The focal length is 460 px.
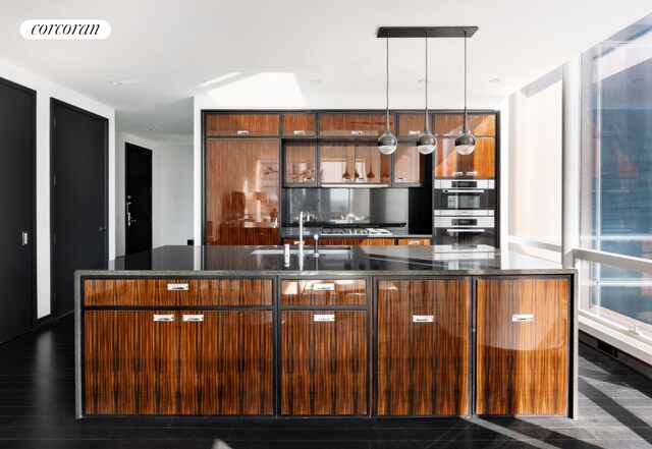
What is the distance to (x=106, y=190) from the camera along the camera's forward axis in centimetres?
583

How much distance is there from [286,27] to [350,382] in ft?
8.15

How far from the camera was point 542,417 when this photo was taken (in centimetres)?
257

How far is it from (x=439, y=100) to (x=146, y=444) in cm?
457

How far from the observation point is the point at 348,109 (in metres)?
5.43

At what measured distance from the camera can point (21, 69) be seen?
4285 mm

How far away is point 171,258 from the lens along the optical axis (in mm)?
3012

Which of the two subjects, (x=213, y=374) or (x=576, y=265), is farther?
(x=576, y=265)

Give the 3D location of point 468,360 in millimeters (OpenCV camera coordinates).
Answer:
(795, 764, 2549)

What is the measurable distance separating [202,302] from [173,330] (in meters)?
0.22

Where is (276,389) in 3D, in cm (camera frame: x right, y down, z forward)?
(-28, 92, 254)

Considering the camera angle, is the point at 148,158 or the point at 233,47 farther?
the point at 148,158

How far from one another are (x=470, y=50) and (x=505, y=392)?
2.71 m

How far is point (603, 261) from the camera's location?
155 inches

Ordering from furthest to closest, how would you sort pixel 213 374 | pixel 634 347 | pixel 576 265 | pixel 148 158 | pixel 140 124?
pixel 148 158
pixel 140 124
pixel 576 265
pixel 634 347
pixel 213 374

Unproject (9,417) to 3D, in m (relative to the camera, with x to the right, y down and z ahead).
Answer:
(-1.81, 1.10, 2.60)

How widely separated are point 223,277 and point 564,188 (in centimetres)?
353

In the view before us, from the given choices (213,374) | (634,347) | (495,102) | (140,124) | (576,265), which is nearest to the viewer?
(213,374)

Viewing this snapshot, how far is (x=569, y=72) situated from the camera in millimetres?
4352

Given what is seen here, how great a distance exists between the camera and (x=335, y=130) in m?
5.44

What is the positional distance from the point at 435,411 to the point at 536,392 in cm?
58

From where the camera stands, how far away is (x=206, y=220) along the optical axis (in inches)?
214

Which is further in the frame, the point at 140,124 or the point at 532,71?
the point at 140,124
